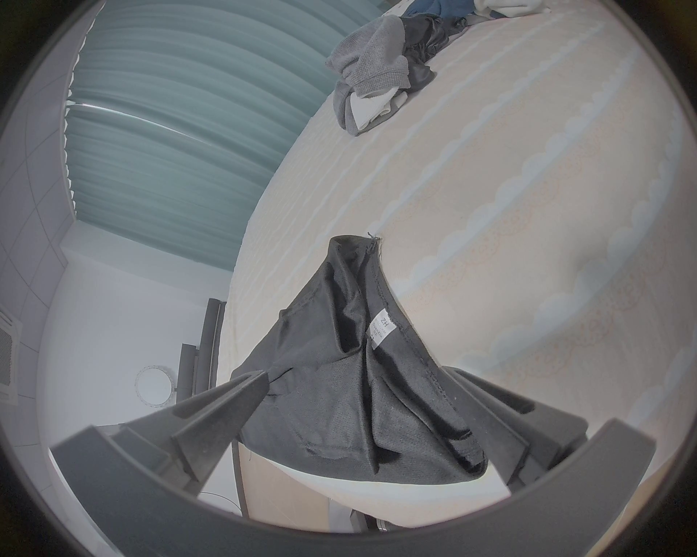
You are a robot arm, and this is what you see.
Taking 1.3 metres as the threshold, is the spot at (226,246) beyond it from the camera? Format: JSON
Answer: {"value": true}
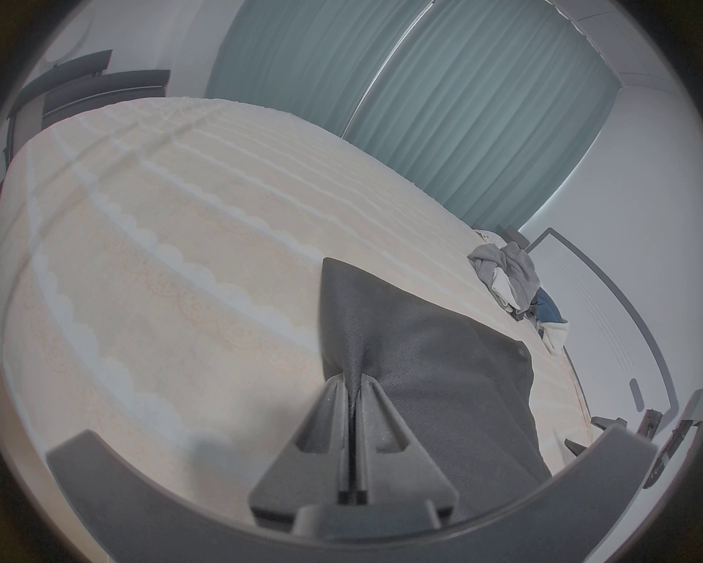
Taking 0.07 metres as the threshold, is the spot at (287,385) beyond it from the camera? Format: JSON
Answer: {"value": true}
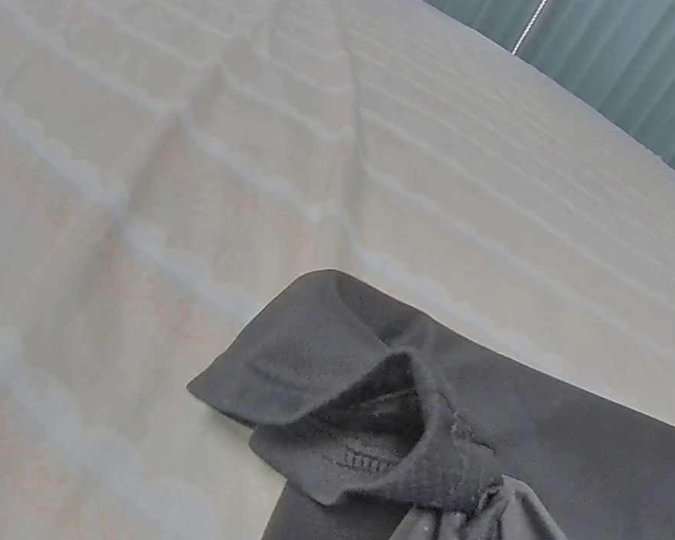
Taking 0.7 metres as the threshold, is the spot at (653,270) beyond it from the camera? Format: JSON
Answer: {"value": false}
